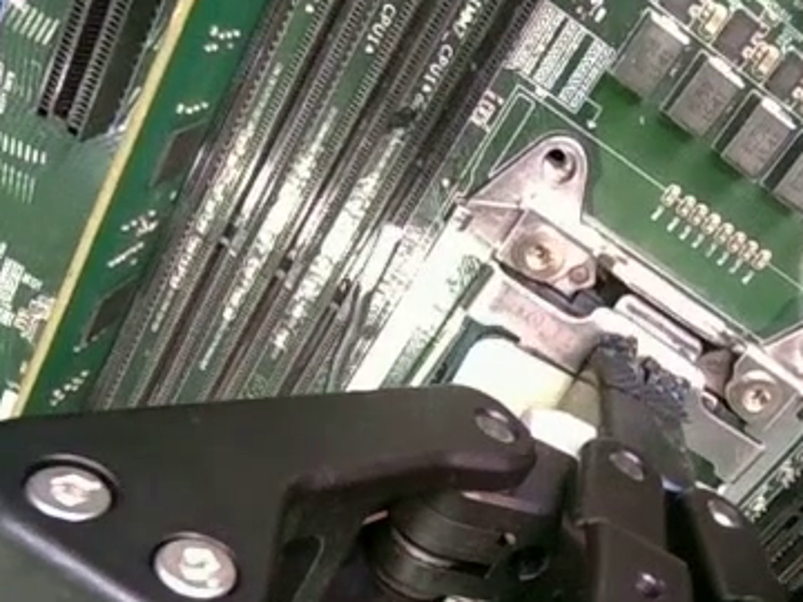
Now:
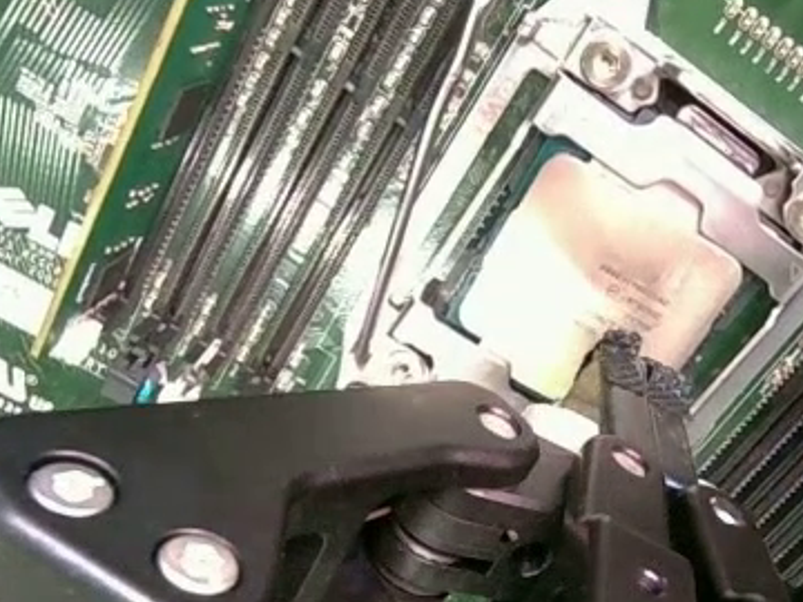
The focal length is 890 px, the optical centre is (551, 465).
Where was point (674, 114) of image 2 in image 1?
[611, 305]
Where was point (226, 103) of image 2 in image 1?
[158, 283]
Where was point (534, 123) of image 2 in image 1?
[468, 313]
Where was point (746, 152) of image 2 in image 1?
[686, 339]
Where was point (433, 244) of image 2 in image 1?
hidden
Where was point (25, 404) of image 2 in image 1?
out of view
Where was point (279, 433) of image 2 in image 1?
on the gripper
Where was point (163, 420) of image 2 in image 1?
on the gripper
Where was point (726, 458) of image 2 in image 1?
out of view
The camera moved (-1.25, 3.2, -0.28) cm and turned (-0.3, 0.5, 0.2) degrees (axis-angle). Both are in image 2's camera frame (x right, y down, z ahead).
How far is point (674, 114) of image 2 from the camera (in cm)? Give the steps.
Match in image 1: (611, 305)
Lens distortion: small
Without the rotation = (611, 305) rotated by (0.3, -0.5, -0.2) degrees = (603, 300)
Disparity in y = 300 − 114 = 186 px
Pixels from centre = 300 − 465 = -165 px
Depth = (focal length × move down − pixels from centre × move ahead) / disparity = (890 × 3.2 − (-165) × (-0.28)) / 186 = (2848 − 46.2) / 186 = 2801.8 / 186 = 15.1 cm
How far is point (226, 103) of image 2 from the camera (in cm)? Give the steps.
Match in image 1: (158, 283)
Lens distortion: small
Without the rotation = (158, 283) rotated by (0.3, -0.5, -0.2) degrees = (148, 279)
Disparity in y = 279 − 103 = 176 px
Pixels from centre = 279 − 465 = -186 px
Depth = (focal length × move down − pixels from centre × move ahead) / disparity = (890 × 3.2 − (-186) × (-0.28)) / 176 = (2848 − 52.08) / 176 = 2795.92 / 176 = 15.9 cm
